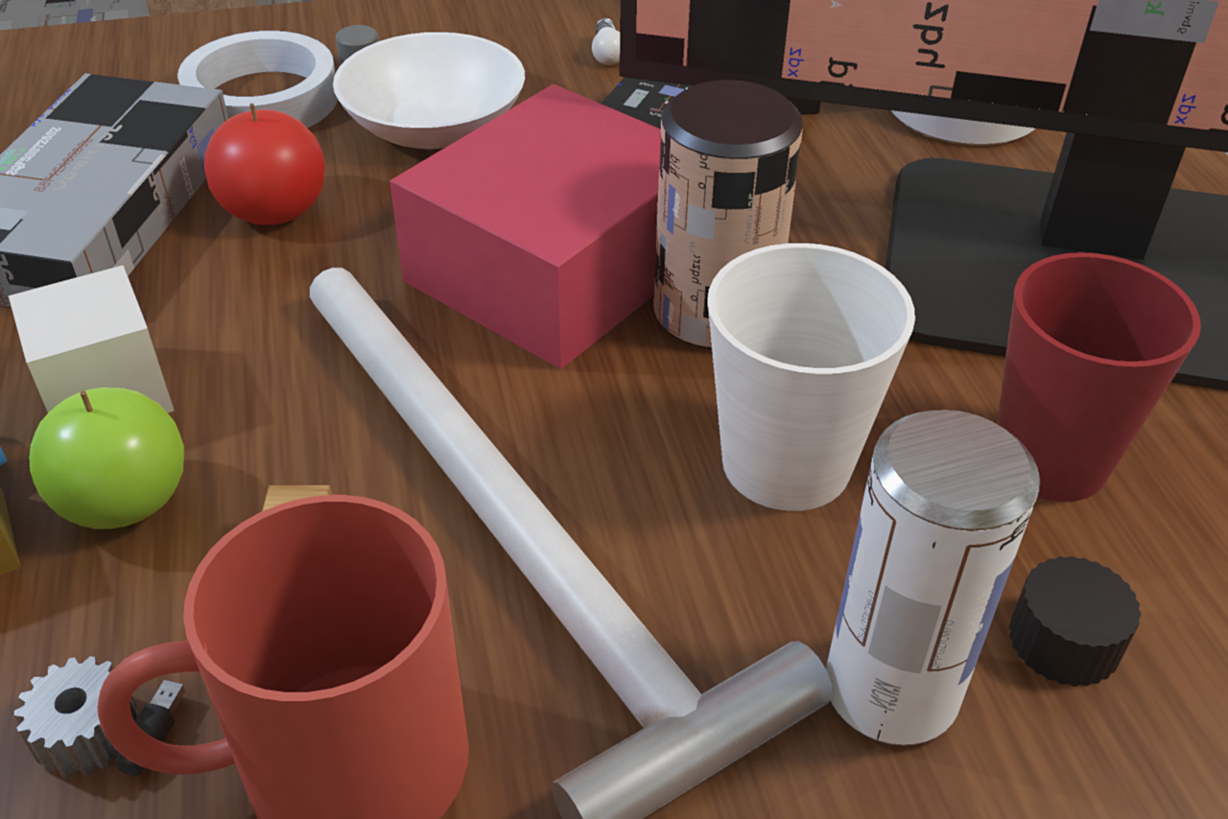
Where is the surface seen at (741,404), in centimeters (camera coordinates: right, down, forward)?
(5.3, -0.2, 52.3)

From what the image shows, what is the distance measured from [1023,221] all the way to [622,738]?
1.321 feet

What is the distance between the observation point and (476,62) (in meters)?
0.815

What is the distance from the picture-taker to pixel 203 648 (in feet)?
1.314

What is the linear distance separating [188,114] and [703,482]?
39.1 centimetres

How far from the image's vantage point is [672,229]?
603 mm

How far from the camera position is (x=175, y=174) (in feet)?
2.344

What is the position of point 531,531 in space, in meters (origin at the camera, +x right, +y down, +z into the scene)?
(-0.034, 0.051, 0.521)

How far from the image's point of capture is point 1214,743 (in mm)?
480

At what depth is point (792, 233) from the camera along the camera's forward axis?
2.354 ft

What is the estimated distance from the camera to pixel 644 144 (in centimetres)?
66.2

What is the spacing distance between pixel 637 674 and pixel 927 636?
4.37 inches

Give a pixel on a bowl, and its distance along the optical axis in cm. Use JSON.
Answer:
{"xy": [428, 87], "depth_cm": 81.9}

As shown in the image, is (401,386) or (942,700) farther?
(401,386)

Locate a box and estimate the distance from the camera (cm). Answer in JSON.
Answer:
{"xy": [537, 222], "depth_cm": 61.0}

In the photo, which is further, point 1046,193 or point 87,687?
point 1046,193

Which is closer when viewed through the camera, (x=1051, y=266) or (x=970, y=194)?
(x=1051, y=266)

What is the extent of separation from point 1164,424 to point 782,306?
0.667 ft

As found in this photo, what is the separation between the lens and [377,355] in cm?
60.3
